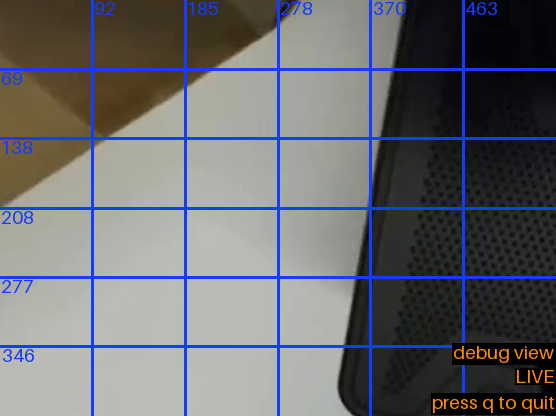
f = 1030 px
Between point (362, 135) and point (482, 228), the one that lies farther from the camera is point (362, 135).
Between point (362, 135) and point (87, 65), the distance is 9.3 cm.
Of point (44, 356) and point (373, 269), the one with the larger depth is point (44, 356).
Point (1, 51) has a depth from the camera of 24.8 cm.
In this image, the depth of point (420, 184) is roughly 23.6 cm.
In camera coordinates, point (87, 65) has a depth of 25.4 cm.
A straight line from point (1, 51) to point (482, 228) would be 11.5 cm long.
